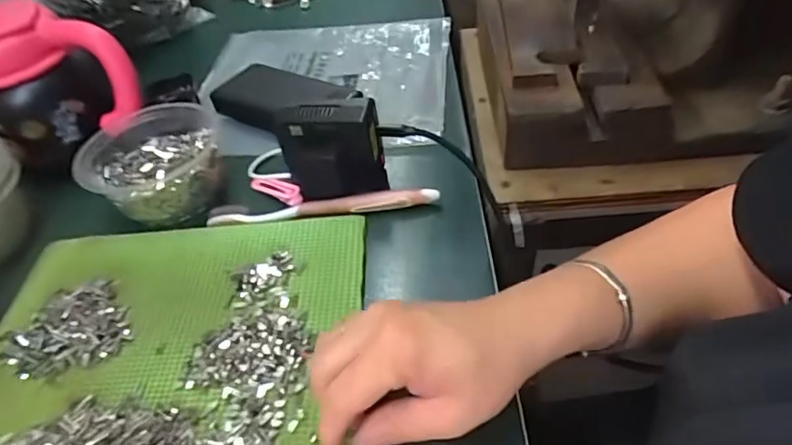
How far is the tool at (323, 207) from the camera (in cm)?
41.9
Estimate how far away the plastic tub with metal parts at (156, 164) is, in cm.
44.8
